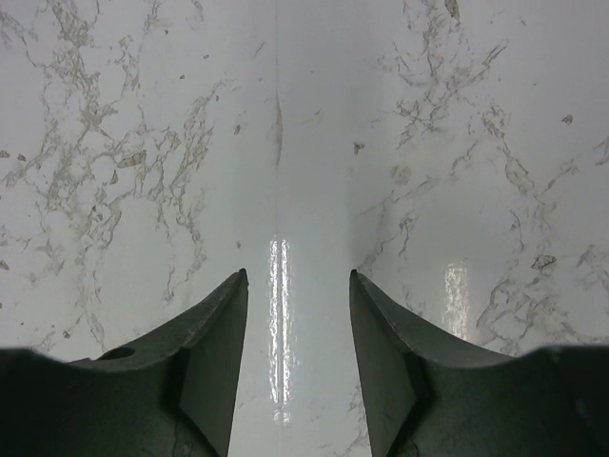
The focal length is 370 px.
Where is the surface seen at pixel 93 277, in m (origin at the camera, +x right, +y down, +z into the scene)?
(-0.161, 0.037, 0.284)

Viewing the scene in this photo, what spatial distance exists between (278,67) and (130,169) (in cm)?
13.2

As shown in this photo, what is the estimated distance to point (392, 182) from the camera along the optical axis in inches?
9.12

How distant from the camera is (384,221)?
0.233 meters

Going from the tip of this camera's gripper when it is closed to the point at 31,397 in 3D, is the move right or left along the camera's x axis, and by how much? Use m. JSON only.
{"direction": "left", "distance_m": 0.024}

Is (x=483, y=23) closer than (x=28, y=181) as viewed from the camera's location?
Yes

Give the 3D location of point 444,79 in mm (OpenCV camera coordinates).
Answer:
(86, -91, 225)

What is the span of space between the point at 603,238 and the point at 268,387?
220 mm

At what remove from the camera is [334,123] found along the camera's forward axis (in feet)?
0.789

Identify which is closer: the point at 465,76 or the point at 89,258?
the point at 465,76

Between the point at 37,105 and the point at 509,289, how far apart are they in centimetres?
37.1

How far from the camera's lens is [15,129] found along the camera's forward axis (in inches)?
11.91

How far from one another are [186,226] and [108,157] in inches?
3.35

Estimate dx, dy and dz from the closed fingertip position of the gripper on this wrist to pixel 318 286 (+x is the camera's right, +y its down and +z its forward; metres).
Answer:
(0.012, 0.016, 0.093)

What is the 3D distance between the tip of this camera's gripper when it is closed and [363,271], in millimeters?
96

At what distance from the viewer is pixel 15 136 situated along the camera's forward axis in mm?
303

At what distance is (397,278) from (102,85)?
0.261 meters

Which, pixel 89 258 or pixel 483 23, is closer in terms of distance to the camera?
pixel 483 23

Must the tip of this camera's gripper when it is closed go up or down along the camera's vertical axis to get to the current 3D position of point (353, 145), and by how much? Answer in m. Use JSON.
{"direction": "up", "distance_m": 0.074}

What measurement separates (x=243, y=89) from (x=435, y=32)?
0.128 meters

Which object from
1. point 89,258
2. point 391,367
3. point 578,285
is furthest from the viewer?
point 89,258

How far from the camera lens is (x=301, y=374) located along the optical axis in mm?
245

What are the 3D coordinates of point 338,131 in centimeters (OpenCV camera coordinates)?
(2.3, -6.3, 24.0)

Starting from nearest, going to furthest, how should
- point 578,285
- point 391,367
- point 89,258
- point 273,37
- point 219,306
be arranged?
point 391,367, point 219,306, point 578,285, point 273,37, point 89,258

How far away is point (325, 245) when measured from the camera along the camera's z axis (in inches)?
9.50

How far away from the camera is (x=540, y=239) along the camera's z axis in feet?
0.695

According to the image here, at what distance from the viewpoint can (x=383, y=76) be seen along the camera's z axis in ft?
0.766
